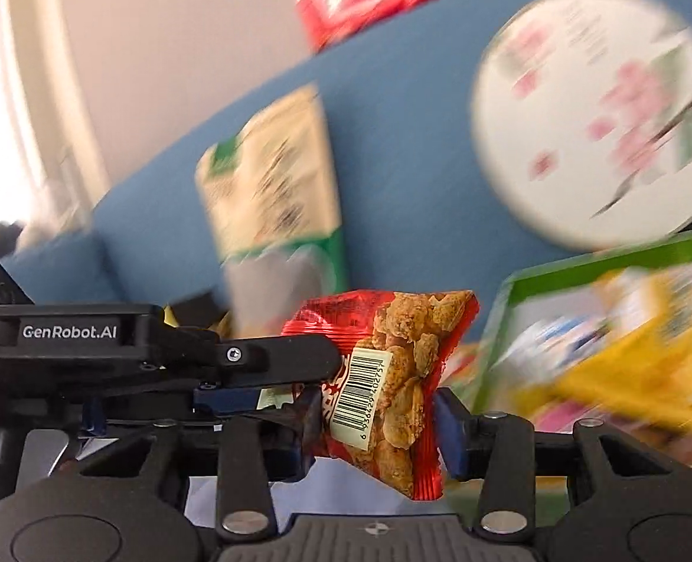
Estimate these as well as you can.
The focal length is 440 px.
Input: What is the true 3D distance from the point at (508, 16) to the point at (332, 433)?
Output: Approximately 36.1 cm.
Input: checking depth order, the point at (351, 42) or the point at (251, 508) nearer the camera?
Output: The point at (251, 508).
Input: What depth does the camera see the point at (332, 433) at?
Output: Approximately 14.8 cm.
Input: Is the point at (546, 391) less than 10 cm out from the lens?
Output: No.
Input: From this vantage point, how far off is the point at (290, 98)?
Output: Approximately 41.3 cm.
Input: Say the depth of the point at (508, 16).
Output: Approximately 31.6 cm.
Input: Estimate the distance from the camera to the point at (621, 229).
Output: Approximately 27.9 cm.
